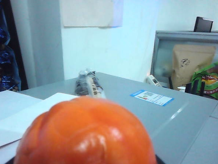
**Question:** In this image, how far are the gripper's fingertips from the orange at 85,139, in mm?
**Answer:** 36

